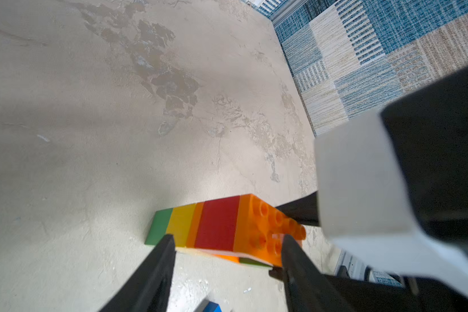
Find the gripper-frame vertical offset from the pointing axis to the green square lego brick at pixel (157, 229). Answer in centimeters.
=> down 6.7
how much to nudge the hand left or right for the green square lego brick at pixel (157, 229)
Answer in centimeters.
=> left 6.8
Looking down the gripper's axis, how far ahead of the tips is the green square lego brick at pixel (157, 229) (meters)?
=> 0.062
